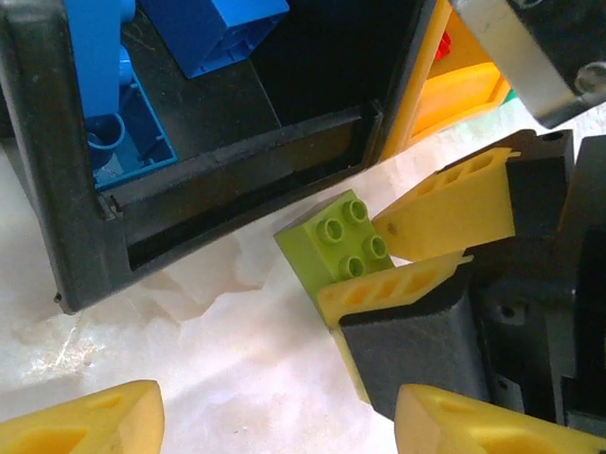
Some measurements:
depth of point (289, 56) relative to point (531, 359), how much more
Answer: 0.066 m
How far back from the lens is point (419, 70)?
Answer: 0.151 m
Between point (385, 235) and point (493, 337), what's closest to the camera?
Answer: point (493, 337)
